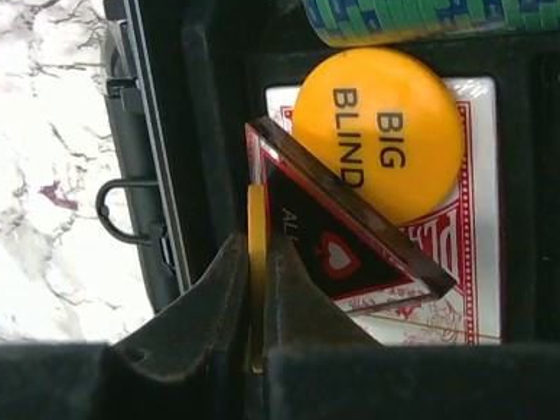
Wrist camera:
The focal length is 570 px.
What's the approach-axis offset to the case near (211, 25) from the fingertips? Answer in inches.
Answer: 2.0 in forward.
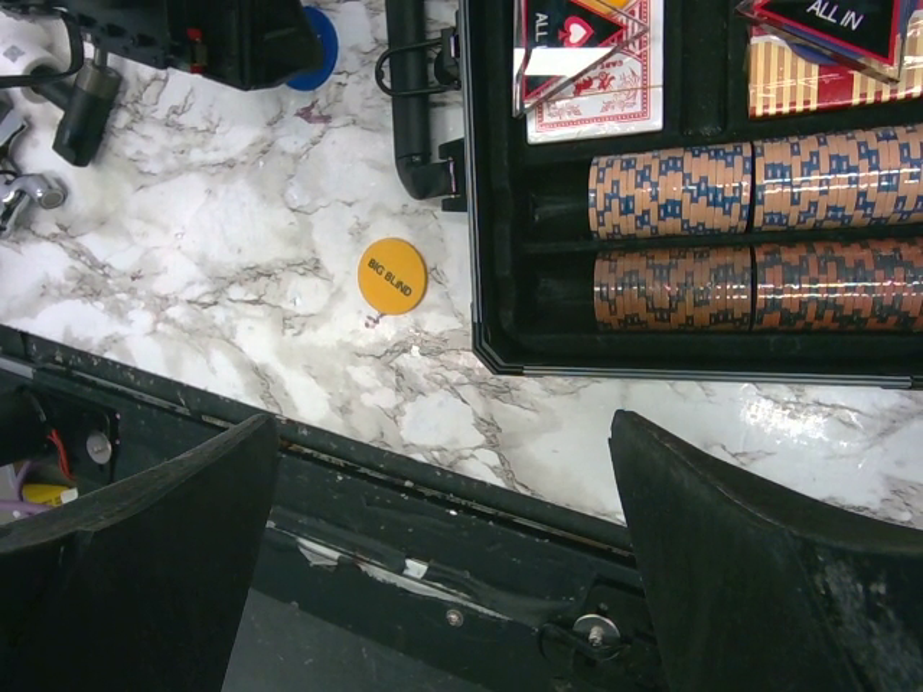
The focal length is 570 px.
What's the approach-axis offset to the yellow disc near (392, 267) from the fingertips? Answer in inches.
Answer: 7.3 in forward.
